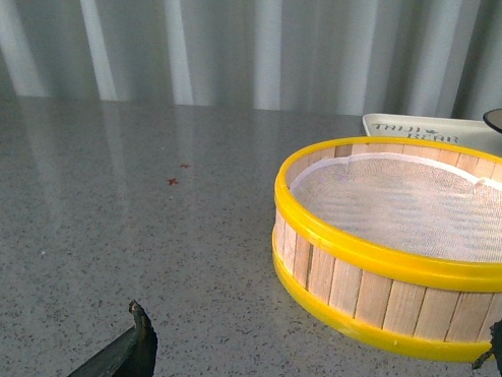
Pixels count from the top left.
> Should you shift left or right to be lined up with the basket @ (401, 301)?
right
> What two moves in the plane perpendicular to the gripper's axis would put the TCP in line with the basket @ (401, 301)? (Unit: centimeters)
right 5.5 centimetres, then down 6.6 centimetres
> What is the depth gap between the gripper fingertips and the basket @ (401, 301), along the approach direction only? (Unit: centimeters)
10.1 centimetres
